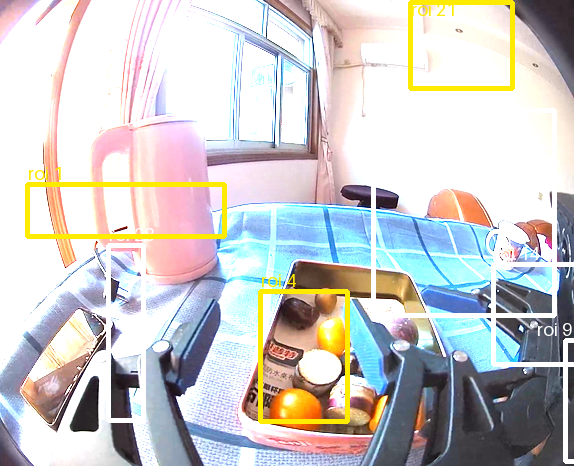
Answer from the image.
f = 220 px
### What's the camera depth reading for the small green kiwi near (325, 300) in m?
Looks like 0.235 m.

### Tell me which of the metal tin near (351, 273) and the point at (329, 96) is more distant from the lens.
I think the point at (329, 96).

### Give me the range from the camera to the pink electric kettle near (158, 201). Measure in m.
0.249 m.

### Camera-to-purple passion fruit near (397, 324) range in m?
Roughly 0.161 m.

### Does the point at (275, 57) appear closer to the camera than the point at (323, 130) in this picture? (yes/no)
yes

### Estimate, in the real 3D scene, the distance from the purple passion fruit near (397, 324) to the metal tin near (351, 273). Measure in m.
About 0.098 m, straight-line.

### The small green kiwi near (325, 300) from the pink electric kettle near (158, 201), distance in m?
It's about 0.240 m.

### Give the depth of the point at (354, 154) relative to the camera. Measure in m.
The point at (354, 154) sits about 2.341 m away.

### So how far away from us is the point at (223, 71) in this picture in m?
Depth: 1.070 m.

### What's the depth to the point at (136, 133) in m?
About 0.200 m from the camera.

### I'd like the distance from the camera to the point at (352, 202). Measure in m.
2.334 m or so.

